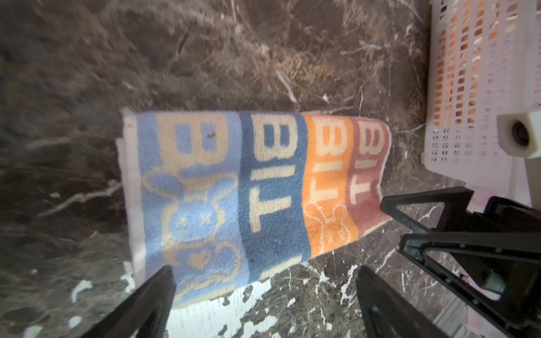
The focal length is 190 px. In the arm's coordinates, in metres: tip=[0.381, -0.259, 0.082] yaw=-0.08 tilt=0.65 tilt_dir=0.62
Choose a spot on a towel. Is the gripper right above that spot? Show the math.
Towel: at (250, 191)
Spot straight below the gripper: (225, 238)
Gap right in the picture ≈ 0.021 m
Gap up in the picture ≈ 0.031 m
Picture right, in the arm's axes = (cos(yaw), sin(yaw)) = (cos(-0.08), sin(-0.08)) = (0.997, -0.080)
Picture up, in the arm's axes = (-sin(yaw), cos(yaw)) = (0.080, 0.997)
Move = gap right × picture right + gap up × picture up = 0.021 × (0.997, -0.080) + 0.031 × (0.080, 0.997) = (0.023, 0.029) m
Goal = tip + move = (0.381, -0.259) + (0.023, 0.029) = (0.404, -0.230) m
Distance to move = √(0.023² + 0.029²) = 0.037 m
Lined up (within 0.02 m)? 0.037 ≥ 0.02, so no
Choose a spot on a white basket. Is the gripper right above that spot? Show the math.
White basket: at (485, 41)
Spot straight below the gripper: (225, 238)
Gap right in the picture ≈ 0.335 m
Gap up in the picture ≈ 0.194 m
Picture right, in the arm's axes = (cos(yaw), sin(yaw)) = (cos(-0.08), sin(-0.08)) = (0.997, -0.080)
Picture up, in the arm's axes = (-sin(yaw), cos(yaw)) = (0.080, 0.997)
Move = gap right × picture right + gap up × picture up = 0.335 × (0.997, -0.080) + 0.194 × (0.080, 0.997) = (0.350, 0.167) m
Goal = tip + move = (0.381, -0.259) + (0.350, 0.167) = (0.731, -0.092) m
Distance to move = √(0.350² + 0.167²) = 0.388 m
Lined up (within 0.02 m)? 0.388 ≥ 0.02, so no
